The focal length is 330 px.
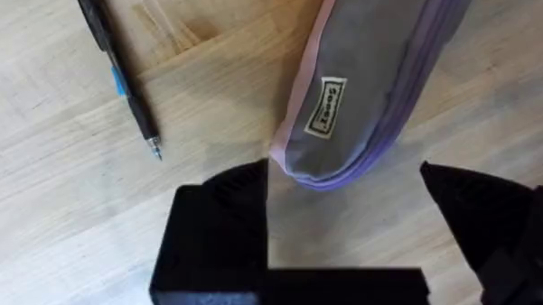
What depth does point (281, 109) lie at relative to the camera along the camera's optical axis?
272 mm

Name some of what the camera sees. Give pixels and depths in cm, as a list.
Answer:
- dark pen (120, 76): 24.9 cm
- slim lavender fabric pencil pouch (372, 90): 18.7 cm

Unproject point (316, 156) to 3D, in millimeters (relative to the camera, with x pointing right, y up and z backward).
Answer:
(30, -3, -219)

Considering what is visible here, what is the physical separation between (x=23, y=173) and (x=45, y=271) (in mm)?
84

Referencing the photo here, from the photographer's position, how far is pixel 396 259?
0.302 m

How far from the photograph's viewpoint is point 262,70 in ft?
0.874

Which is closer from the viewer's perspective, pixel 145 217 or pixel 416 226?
pixel 145 217

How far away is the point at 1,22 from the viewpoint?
0.801 feet

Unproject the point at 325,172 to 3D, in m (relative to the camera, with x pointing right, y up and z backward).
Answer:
(0.035, -0.013, -0.210)

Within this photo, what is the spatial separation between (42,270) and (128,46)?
0.198 metres

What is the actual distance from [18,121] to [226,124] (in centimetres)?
16.0

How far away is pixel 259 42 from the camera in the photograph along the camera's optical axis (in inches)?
10.36

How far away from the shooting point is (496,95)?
0.288 m

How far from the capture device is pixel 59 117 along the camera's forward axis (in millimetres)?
257

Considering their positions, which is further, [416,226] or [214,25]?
[416,226]

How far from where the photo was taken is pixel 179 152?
27.0cm

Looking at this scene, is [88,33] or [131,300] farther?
[131,300]

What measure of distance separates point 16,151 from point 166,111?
12.1 cm
